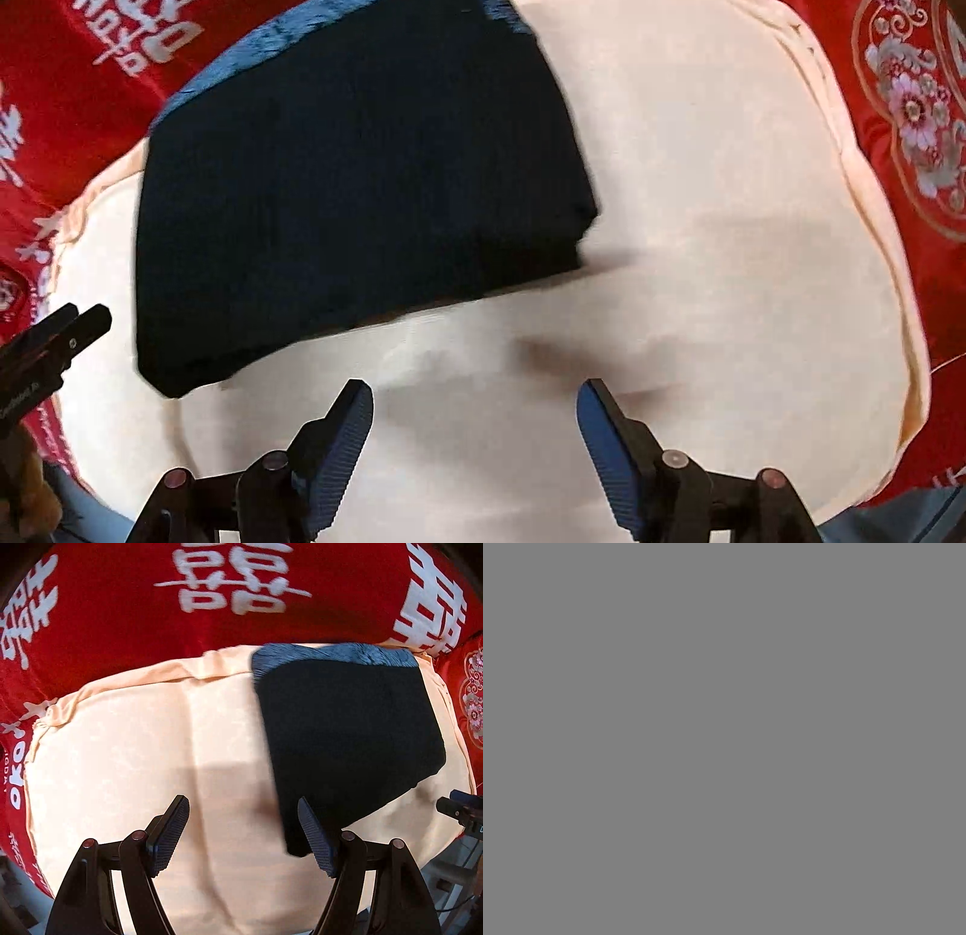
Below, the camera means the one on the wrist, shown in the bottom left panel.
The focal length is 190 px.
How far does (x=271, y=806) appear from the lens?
8.27 inches

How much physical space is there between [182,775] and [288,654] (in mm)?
183

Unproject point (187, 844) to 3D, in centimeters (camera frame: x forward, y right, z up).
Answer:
(19.7, -6.7, -11.7)

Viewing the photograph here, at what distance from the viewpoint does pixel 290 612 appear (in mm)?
177

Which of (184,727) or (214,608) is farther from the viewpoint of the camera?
(184,727)

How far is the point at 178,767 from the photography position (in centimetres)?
22.0

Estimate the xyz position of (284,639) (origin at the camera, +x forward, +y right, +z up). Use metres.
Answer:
(0.226, 0.059, 0.151)

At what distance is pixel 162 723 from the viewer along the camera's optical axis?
228mm

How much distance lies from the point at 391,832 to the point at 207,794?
0.835 ft

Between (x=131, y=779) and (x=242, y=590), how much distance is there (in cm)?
26.0

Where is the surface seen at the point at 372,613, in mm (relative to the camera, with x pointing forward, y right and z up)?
(159, 180, 186)

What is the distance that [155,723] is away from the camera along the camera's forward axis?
22.6cm

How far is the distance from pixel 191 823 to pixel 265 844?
93 mm

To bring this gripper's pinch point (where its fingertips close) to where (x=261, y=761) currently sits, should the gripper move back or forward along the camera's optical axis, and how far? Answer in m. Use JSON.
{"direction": "forward", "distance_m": 0.088}

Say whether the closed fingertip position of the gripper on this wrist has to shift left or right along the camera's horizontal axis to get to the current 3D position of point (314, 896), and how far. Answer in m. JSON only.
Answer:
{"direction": "right", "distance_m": 0.097}

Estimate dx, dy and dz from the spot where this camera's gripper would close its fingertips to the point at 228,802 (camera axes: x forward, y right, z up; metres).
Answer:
(0.085, -0.017, -0.031)

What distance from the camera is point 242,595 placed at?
15.5cm

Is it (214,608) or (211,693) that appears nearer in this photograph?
(214,608)

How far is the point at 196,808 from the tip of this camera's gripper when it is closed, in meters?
0.109

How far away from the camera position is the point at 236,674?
235 millimetres

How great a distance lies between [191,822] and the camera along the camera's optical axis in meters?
0.208

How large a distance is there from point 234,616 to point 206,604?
0.036 metres

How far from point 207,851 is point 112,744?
189mm

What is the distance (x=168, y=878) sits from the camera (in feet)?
0.585
